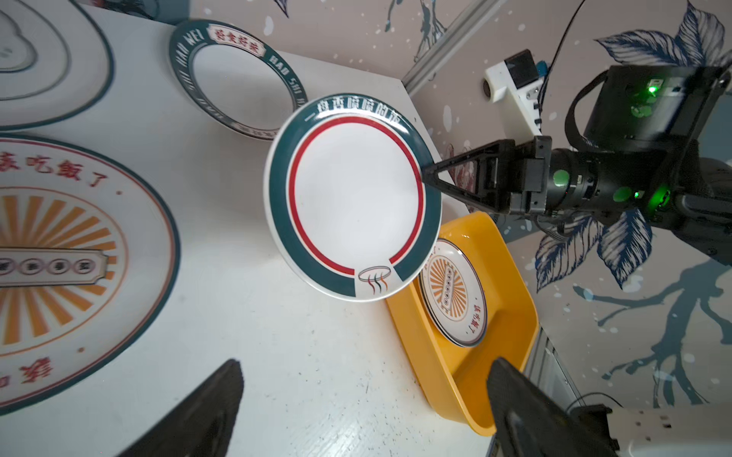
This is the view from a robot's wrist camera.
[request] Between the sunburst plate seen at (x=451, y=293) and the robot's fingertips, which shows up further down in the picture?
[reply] the robot's fingertips
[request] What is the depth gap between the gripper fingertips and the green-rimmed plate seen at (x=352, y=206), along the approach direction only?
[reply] 16.8 centimetres
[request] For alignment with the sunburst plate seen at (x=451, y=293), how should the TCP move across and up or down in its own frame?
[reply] right by 16.2 centimetres and down by 22.9 centimetres
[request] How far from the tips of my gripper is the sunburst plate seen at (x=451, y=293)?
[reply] 41.1 centimetres
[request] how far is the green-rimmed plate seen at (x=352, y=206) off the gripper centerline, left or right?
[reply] left by 0.9 centimetres
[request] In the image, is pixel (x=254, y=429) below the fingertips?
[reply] yes
